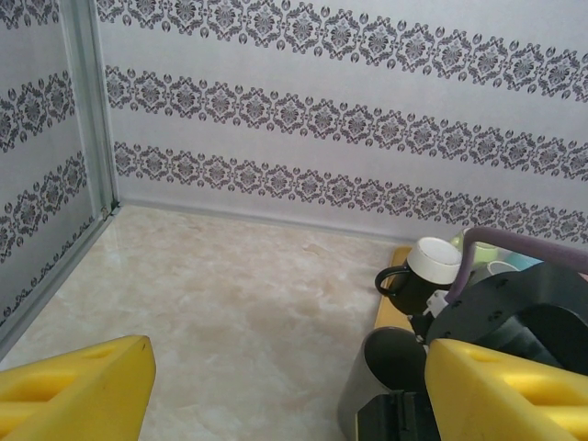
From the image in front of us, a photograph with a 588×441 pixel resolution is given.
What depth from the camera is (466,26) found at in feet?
1.79

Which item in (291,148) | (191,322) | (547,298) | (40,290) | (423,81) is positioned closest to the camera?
(547,298)

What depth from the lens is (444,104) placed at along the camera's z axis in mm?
609

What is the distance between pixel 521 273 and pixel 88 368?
0.18 metres

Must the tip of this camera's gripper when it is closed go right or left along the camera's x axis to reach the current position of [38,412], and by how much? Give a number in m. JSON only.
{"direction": "left", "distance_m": 0.041}

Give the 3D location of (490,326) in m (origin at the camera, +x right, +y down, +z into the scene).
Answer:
(0.087, 0.045, 0.155)

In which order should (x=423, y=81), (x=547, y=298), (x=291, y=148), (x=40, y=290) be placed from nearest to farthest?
(x=547, y=298) < (x=40, y=290) < (x=423, y=81) < (x=291, y=148)

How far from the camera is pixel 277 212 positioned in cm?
73.5

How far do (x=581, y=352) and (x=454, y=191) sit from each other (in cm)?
60.4

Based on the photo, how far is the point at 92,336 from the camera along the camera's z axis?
44.4 cm

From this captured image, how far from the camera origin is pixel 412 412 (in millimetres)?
230

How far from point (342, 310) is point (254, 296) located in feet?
0.43

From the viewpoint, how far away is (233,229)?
2.197 feet

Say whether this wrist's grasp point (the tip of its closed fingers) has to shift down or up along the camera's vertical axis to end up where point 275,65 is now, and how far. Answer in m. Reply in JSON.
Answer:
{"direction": "up", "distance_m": 0.290}

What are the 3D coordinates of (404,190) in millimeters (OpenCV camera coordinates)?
(226, -64, 699)

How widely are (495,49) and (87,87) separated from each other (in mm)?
657

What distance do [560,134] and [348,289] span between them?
0.47 m

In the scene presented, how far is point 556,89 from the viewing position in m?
0.59

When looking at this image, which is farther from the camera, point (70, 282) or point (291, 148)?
point (291, 148)

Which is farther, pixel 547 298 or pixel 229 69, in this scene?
pixel 229 69

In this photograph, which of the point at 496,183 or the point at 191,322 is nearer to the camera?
the point at 191,322

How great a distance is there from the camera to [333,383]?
1.441 ft

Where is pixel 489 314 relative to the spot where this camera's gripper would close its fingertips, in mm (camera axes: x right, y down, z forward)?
(91, 7, 69)

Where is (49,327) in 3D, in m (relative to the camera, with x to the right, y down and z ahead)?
(-0.297, 0.129, 0.445)

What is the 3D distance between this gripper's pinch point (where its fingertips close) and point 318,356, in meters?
0.40

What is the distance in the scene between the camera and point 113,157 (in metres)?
0.68

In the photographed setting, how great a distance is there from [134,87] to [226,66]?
16.4 centimetres
